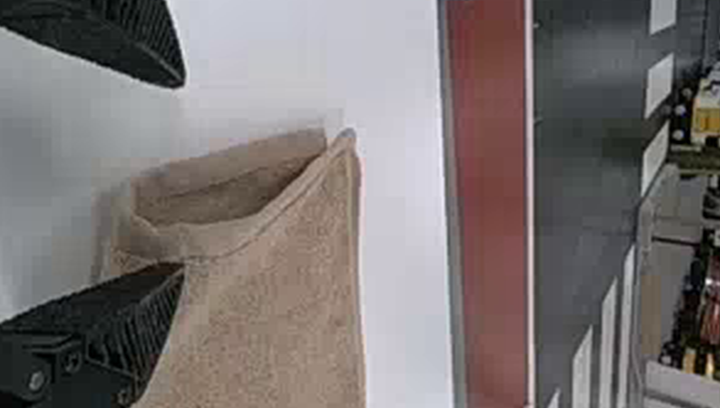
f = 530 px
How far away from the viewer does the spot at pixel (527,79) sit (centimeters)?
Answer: About 279.3 centimeters from the camera.
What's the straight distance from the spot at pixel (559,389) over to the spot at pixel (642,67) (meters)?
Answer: Straight line: 3.503 meters.
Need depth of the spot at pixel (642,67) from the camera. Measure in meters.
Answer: 5.461 meters or so.
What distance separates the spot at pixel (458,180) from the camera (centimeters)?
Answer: Around 226.4 centimeters.
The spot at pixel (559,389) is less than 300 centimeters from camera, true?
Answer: No.
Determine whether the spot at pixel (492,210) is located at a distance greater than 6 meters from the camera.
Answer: No.
